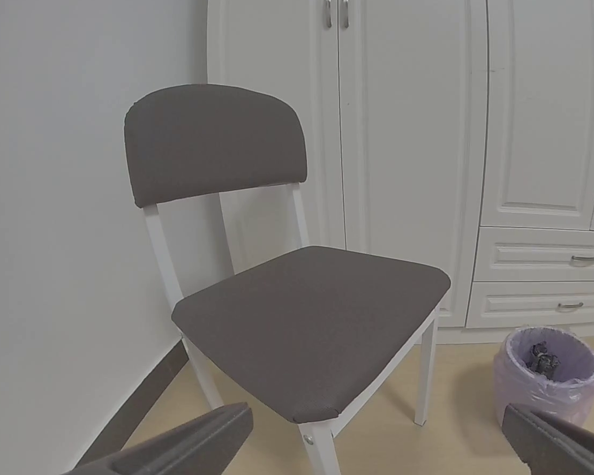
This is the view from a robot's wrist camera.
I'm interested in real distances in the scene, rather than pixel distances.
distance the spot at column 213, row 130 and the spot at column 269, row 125 13.2 cm.
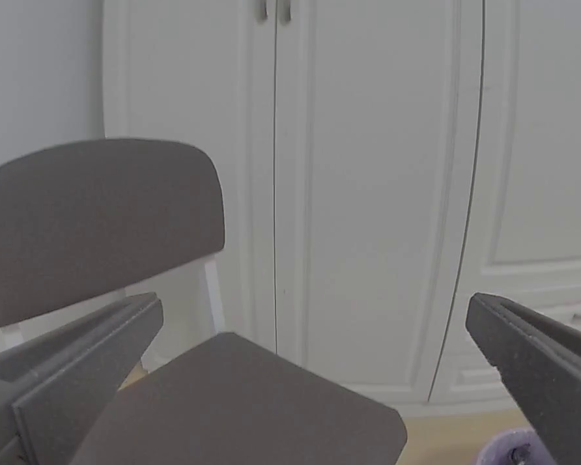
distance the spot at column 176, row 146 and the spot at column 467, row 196 55.3 cm.
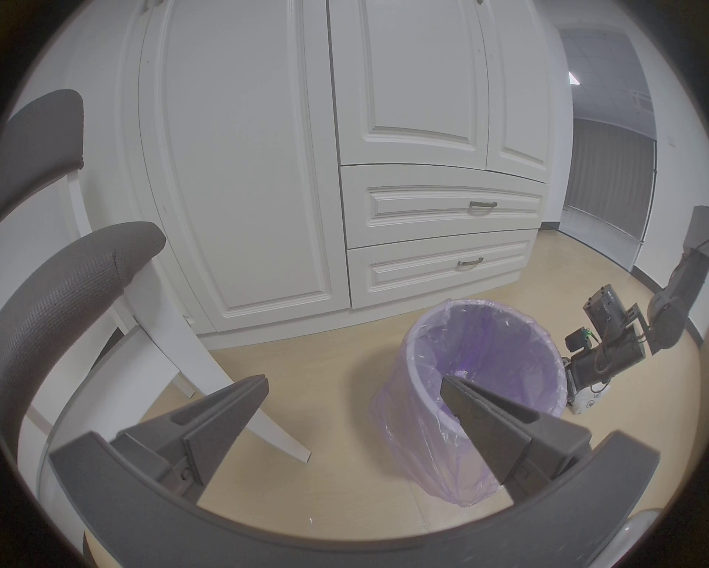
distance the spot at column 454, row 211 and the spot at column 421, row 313 33.9 cm.
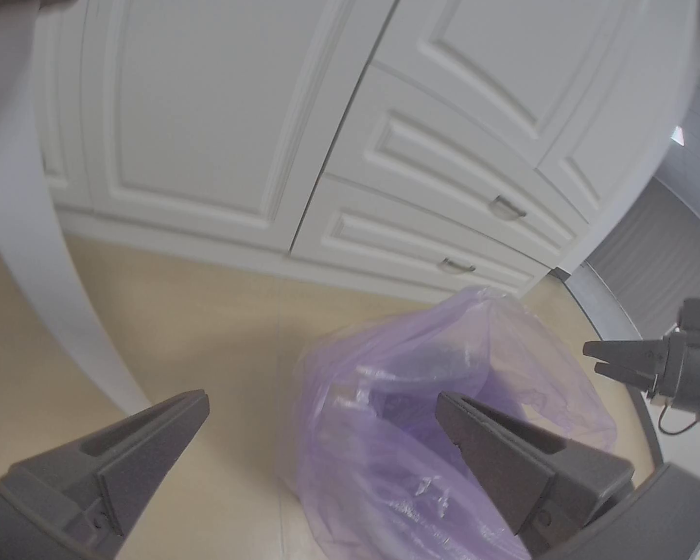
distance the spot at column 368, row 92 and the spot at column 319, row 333 42.9 cm.
